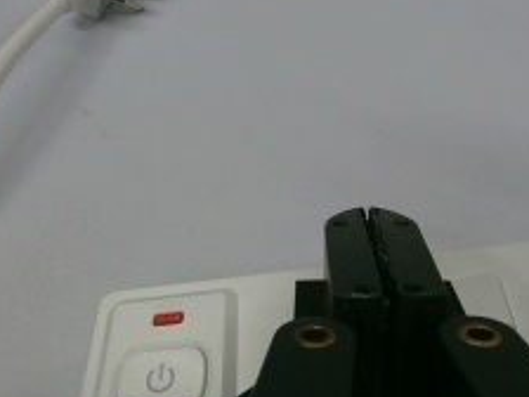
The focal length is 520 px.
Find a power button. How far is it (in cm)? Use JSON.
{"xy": [161, 379], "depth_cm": 10.5}
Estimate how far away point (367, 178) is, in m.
0.167
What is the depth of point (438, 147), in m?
0.173
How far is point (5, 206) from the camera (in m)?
0.173
